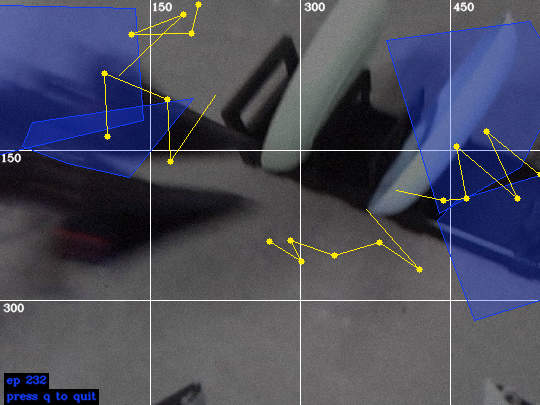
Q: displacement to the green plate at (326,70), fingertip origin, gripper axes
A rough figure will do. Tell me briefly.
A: 2 centimeters left, 7 centimeters up and 36 centimeters forward, gripper frame.
